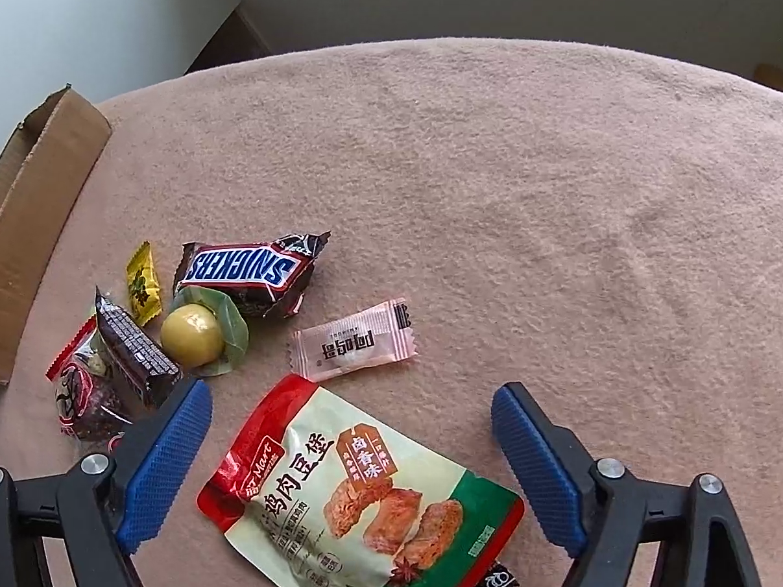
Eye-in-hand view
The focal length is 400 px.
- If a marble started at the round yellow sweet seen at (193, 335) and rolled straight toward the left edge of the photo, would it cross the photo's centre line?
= no
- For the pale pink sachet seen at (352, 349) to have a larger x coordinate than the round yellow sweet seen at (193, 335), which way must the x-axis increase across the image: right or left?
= right
